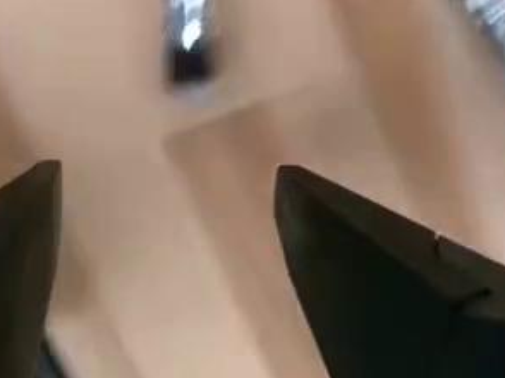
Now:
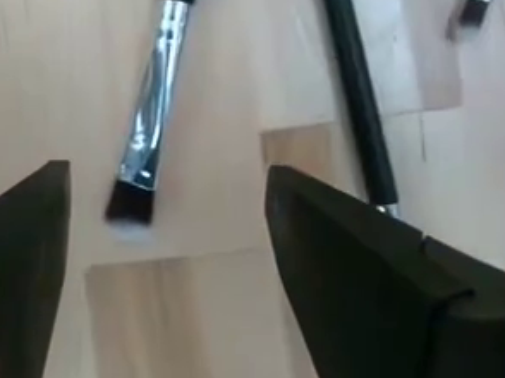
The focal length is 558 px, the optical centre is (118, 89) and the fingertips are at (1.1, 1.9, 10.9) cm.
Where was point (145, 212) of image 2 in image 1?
[205, 69]
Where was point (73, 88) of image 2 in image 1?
out of view
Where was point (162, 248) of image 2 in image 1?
[233, 98]
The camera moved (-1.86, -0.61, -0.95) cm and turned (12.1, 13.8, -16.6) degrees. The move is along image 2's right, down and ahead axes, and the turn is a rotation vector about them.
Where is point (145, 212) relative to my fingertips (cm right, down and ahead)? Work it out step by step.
In image 1: (205, 69)
Lens distortion: small
Without the rotation = (205, 69) rotated by (-12.1, -13.8, 16.6) degrees = (56, 193)
Disparity in x = 56 - 145 = -89 px
Pixels from centre = 56 - 118 = -62 px
Depth = (focal length * move right - pixels from centre * move ahead) / disparity = (558 * (-1.86) - (-62) * (-0.95)) / (-89) = (-1037.88 - 58.9) / (-89) = -1096.78 / (-89) = 12.3 cm
Right of the camera = (x - centre x) * depth / focal length = (145 - 118) * 12.3 / 558 = 0.6 cm
Down from the camera = (y - centre y) * depth / focal length = (212 - 89) * 12.3 / 558 = 2.7 cm
From the fingertips = (right, down, depth) - fingertips = (0.6, 2.7, 12.3) - (1.1, 1.9, 10.9) = (-0.5, 0.8, 1.4) cm
Between the fingers? maybe
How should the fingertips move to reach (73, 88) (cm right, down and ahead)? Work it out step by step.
In image 1: out of view, so can't triangulate
Depth ~ 12.6 cm
Right of the camera = (x - centre x) * depth / focal length = (73 - 118) * 12.6 / 558 = -1.0 cm
Down from the camera = (y - centre y) * depth / focal length = (88 - 89) * 12.6 / 558 = 0.0 cm
From the fingertips = (right, down, depth) - fingertips = (-1.0, 0.0, 12.6) - (1.1, 1.9, 10.9) = (-2.1, -1.9, 1.7) cm
Between the fingers? no
